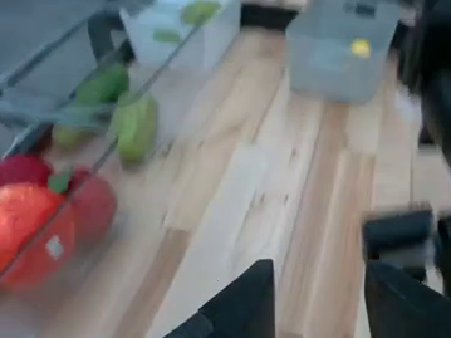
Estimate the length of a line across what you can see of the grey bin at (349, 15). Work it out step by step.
True size ≈ 14.5 cm
Opposite edges: (287, 29), (386, 55)
Size in pixels = √((386 − 287)² + (55 − 29)²) = 102 px
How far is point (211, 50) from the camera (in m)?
0.620
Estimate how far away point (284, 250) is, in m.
0.417
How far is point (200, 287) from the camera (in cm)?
38.6
